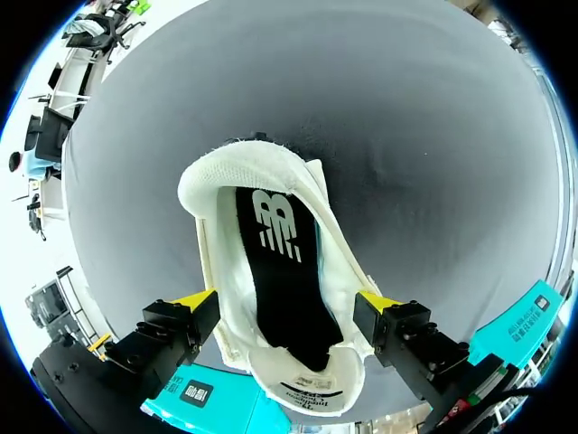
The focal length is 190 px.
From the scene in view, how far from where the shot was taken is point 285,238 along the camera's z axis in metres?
0.142

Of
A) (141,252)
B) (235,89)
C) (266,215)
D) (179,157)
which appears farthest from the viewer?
(141,252)

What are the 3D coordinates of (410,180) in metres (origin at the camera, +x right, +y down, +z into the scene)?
(0.120, -0.040, 0.155)

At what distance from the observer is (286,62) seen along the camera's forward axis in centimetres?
14.8

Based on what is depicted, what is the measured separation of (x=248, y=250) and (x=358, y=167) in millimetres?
121

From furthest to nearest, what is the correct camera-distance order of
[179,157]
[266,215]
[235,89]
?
[179,157] → [235,89] → [266,215]

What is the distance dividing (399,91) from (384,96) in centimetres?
2.1

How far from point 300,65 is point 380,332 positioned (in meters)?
0.226

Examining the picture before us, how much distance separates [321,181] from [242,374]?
340 millimetres

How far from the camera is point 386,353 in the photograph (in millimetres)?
61

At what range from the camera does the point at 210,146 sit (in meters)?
0.178

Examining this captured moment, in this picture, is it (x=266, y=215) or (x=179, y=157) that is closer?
(x=266, y=215)

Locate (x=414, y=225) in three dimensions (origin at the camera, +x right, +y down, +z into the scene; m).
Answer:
(0.129, 0.004, 0.163)

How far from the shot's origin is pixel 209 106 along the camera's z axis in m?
0.169

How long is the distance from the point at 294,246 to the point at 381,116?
147 millimetres

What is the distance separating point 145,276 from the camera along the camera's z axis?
238mm

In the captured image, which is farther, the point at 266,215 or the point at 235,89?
the point at 235,89

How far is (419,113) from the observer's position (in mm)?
137

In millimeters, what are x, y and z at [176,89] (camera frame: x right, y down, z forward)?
(-141, -168, 170)

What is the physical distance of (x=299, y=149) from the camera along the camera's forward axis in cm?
16.7

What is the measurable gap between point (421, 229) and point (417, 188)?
4.2 centimetres

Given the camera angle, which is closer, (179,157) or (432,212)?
(432,212)

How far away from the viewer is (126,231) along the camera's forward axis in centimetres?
22.7
